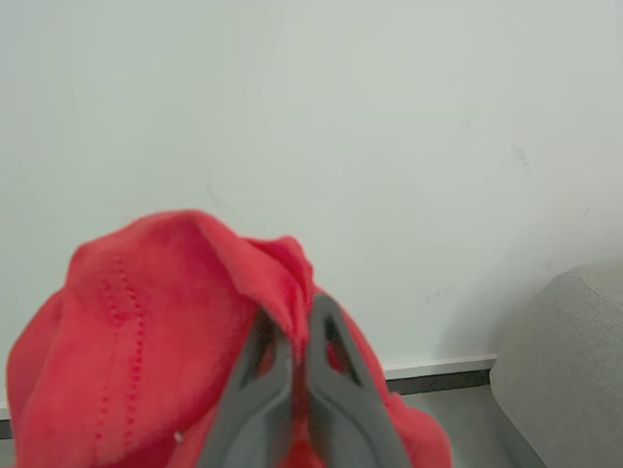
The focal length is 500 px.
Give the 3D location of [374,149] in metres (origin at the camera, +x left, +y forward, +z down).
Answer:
(-0.080, 0.657, -0.107)

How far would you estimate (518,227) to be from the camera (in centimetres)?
79.2

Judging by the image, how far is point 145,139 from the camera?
0.56m

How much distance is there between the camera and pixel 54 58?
0.50 meters

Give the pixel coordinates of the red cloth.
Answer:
[122, 362]

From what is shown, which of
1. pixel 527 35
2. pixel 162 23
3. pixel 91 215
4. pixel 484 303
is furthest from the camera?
pixel 484 303

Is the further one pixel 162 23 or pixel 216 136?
pixel 216 136

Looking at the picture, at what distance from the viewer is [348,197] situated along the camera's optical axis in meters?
0.68

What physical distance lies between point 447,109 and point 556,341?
1.081ft

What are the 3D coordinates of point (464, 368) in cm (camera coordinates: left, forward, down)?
(-27.4, 89.7, 24.1)

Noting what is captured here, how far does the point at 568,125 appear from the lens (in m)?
0.73

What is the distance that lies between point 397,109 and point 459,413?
21.19 inches

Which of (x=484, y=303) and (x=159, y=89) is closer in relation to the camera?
(x=159, y=89)

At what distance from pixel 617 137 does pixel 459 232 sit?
27.1 cm

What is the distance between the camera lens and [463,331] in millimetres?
867

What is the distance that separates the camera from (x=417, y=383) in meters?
0.88

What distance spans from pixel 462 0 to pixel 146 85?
373 millimetres

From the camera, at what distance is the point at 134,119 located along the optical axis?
0.55m
